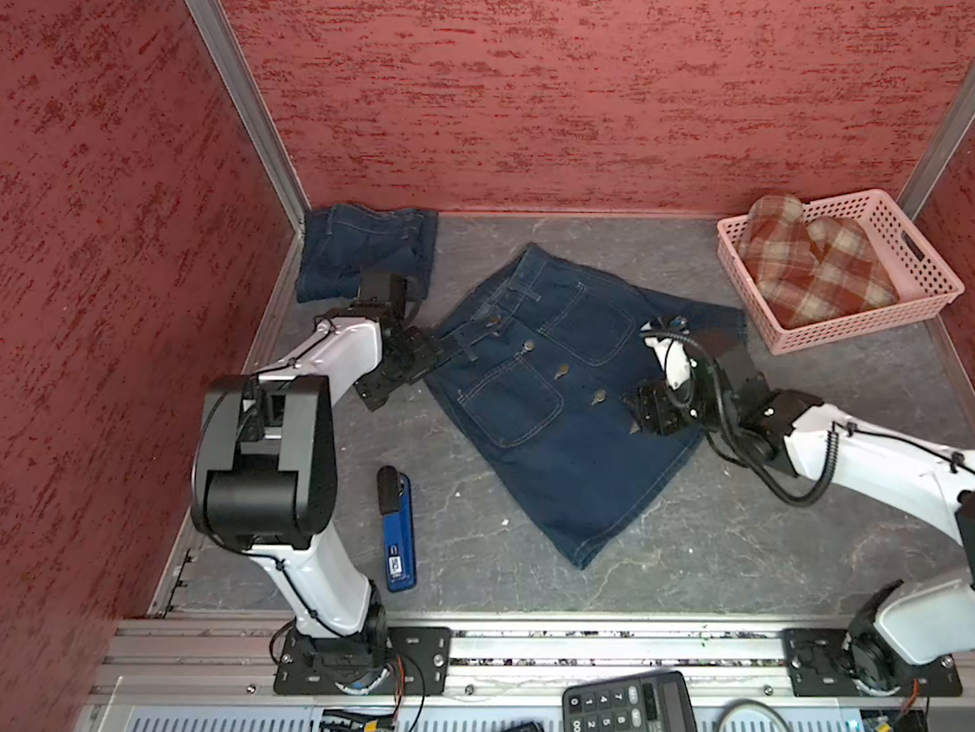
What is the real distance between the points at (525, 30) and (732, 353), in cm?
59.8
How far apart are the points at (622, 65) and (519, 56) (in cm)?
16.6
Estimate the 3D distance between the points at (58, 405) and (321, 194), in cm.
64.9
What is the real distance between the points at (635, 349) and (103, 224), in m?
0.744
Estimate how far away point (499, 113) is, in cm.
108.6
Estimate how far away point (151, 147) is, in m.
0.834
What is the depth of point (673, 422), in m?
0.789
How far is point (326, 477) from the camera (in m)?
0.513
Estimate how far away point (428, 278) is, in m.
1.136
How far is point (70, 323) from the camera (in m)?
0.697
